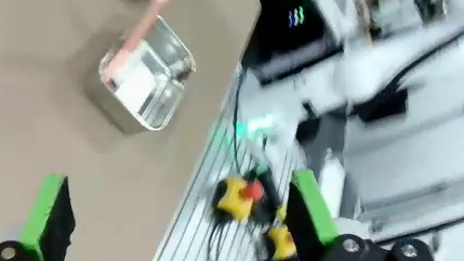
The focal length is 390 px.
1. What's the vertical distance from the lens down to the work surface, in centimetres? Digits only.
43.2
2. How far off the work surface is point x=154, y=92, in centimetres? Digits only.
0.0
